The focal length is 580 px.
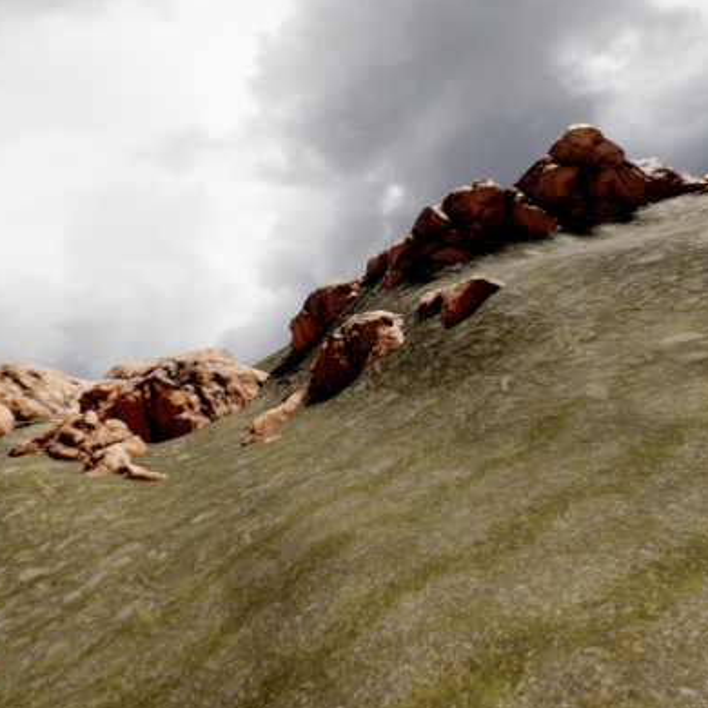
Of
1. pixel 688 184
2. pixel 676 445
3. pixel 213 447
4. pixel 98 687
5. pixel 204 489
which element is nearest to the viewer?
pixel 676 445

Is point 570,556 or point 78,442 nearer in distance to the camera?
point 570,556

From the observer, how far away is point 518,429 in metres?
15.5

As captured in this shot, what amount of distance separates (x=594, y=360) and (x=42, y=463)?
90.3ft

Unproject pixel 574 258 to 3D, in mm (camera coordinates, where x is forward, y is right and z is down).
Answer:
(25822, 10171, -4446)

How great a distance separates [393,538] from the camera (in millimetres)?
12492

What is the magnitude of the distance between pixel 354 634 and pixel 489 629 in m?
2.32

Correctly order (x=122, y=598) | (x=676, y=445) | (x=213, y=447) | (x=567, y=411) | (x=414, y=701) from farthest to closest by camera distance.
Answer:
(x=213, y=447), (x=122, y=598), (x=567, y=411), (x=676, y=445), (x=414, y=701)

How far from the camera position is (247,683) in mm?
10368

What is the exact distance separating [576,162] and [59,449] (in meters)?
38.2

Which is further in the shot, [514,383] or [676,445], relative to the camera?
[514,383]

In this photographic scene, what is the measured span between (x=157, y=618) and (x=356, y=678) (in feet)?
26.4

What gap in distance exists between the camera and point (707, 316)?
54.9 feet

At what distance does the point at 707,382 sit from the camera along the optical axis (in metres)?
13.5

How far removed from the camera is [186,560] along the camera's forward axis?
57.8 ft

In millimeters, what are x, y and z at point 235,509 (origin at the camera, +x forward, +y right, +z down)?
(19792, -3775, 4872)

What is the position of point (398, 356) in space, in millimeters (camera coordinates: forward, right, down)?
(27109, 2135, -8)

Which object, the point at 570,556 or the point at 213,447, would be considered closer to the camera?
the point at 570,556

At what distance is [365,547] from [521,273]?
59.8 ft

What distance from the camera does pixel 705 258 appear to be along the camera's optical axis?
20039 mm

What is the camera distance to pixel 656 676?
6.34 m

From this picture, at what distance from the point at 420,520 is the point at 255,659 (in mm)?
4080

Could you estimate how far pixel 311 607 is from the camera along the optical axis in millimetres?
11274
